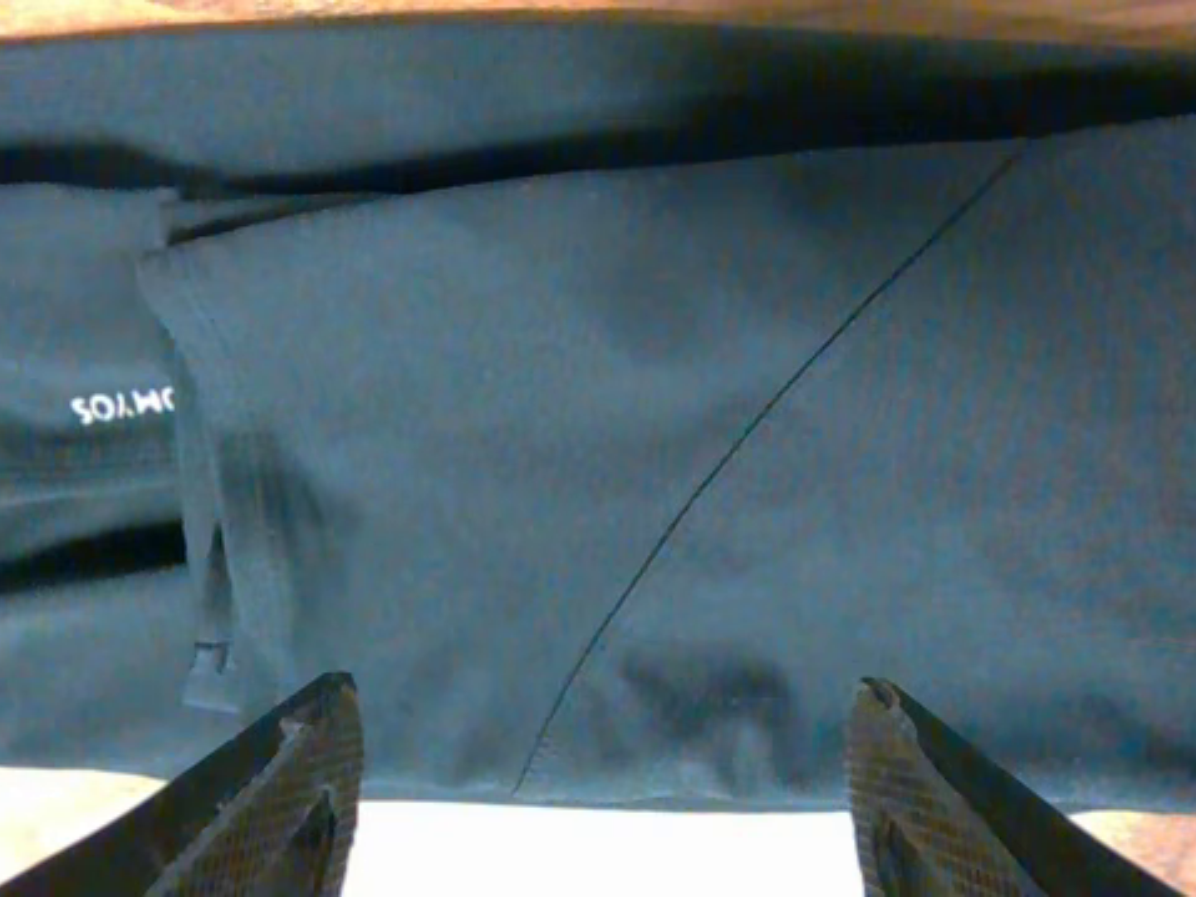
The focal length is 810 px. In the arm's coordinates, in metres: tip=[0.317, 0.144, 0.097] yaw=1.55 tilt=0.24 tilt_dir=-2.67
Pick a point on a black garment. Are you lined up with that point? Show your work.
Black garment: at (915, 409)
Where the gripper would land: (656, 503)
Offset right in the image: about 0.058 m
Offset up in the image: about 0.024 m
Image right, in the arm's axes = (cos(yaw), sin(yaw)) = (cos(1.55), sin(1.55)) = (0.021, 1.000)
Image up, in the arm's axes = (-sin(yaw), cos(yaw)) = (-1.000, 0.021)
Move = offset right * image right + offset up * image up = 0.058 * (0.021, 1.000) + 0.024 * (-1.000, 0.021) = (-0.023, 0.059) m
Target = tip + move = (0.317, 0.144) + (-0.023, 0.059) = (0.294, 0.203) m
Distance to move = sqrt((-0.023)^2 + 0.059^2) = 0.063 m
Lined up (within 0.02 m)? 0.063 >= 0.02, so no
